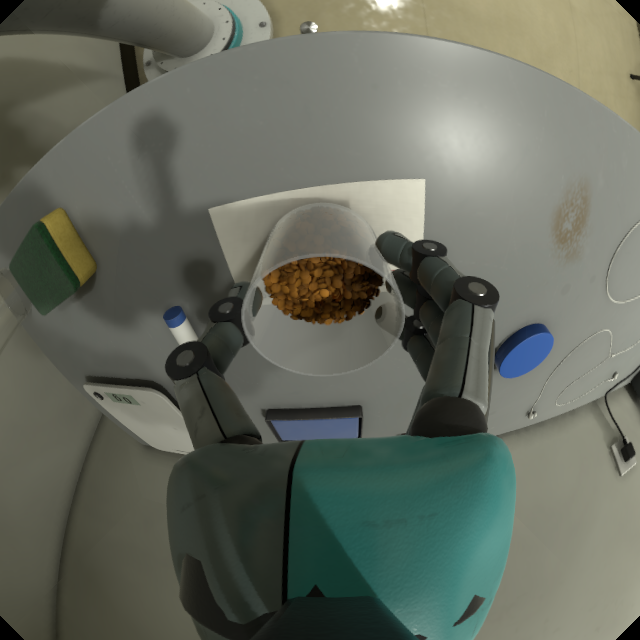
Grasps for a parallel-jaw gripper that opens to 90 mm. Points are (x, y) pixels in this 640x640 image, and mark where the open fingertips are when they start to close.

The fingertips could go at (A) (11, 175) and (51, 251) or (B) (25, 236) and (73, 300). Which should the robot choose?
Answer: B

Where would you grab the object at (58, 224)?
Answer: [[31, 222], [79, 297]]

